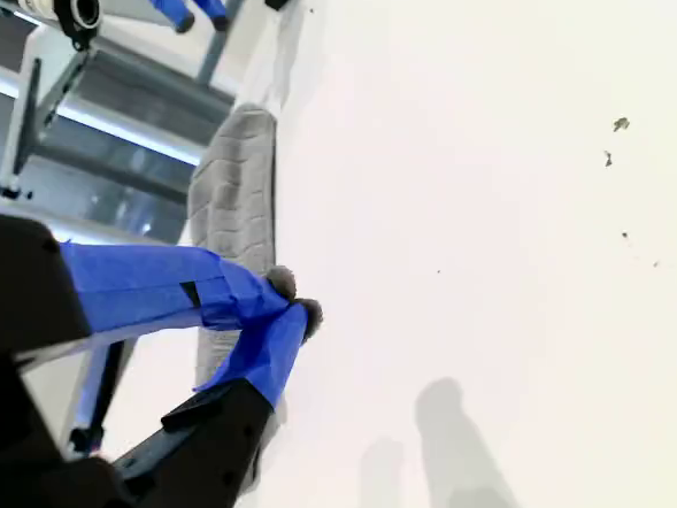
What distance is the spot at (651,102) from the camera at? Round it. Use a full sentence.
Relative to the camera, the spot at (651,102) sits at a depth of 12 cm.

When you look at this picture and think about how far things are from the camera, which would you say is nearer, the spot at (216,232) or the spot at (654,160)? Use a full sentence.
The spot at (216,232) and the spot at (654,160) differ in depth, and the closer of them is the spot at (654,160).

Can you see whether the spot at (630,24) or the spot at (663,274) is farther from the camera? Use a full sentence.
Between the spot at (630,24) and the spot at (663,274), the object deeper in the scene is the spot at (630,24).

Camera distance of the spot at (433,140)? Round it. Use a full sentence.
The estimated depth of the spot at (433,140) from the camera is 19 cm.

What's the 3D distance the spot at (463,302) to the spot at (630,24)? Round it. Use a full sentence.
A straight line from the spot at (463,302) to the spot at (630,24) would be 8 cm long.

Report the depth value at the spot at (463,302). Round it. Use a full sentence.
In this image, the depth of the spot at (463,302) is roughly 15 cm.

